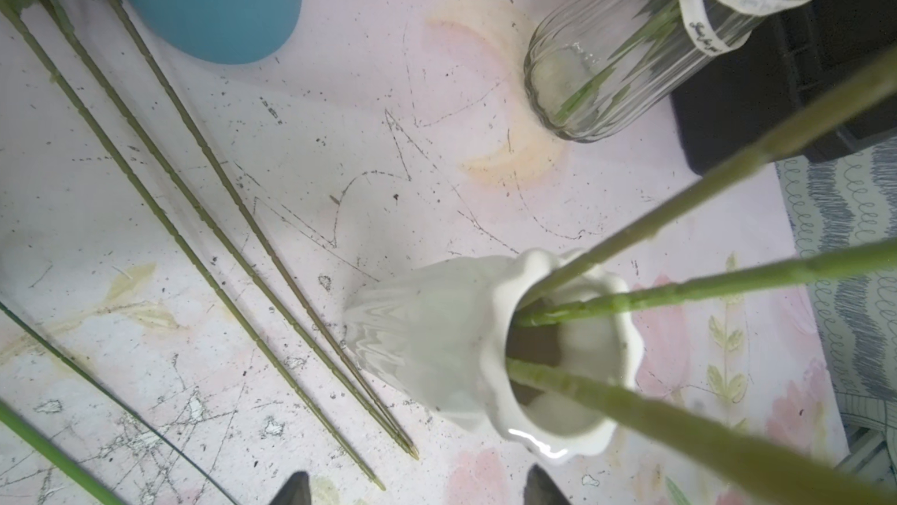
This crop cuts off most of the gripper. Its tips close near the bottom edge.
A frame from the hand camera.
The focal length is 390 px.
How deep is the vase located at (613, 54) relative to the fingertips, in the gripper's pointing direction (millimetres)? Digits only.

225

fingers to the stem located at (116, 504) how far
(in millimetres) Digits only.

203

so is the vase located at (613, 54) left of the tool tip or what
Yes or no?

no

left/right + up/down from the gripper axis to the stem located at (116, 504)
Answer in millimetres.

159 to the left, then 106 down

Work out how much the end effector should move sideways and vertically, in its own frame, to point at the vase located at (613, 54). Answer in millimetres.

128 to the right, then 92 up

